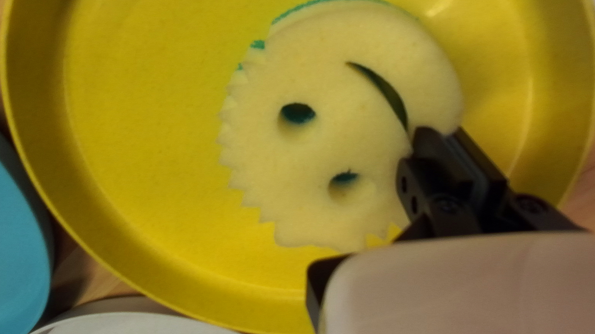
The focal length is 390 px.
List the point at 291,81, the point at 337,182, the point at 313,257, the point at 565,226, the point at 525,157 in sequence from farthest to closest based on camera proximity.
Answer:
the point at 313,257
the point at 525,157
the point at 337,182
the point at 291,81
the point at 565,226

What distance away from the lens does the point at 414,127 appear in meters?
0.151

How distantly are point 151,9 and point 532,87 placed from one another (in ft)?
0.555

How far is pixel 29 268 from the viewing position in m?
0.242

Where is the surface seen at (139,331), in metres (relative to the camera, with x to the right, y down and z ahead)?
(-0.110, 0.115, 0.271)

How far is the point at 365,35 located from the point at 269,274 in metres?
0.158

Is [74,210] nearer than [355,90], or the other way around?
[355,90]

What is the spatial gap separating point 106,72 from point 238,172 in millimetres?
81

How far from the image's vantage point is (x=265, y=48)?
139 millimetres

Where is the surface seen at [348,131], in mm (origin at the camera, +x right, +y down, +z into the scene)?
(19, -14, 151)

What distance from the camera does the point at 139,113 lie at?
188mm

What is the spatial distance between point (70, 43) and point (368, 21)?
13.1 cm

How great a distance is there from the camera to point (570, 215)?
0.721 feet

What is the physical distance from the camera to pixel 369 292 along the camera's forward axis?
71mm

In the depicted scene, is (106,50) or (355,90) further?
(106,50)

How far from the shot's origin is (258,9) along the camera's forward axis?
0.164m

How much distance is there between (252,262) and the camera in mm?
237

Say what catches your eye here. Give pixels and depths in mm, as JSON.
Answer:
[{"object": "yellow plate", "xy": [126, 112], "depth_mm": 188}, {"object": "sponge", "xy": [342, 142], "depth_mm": 154}]
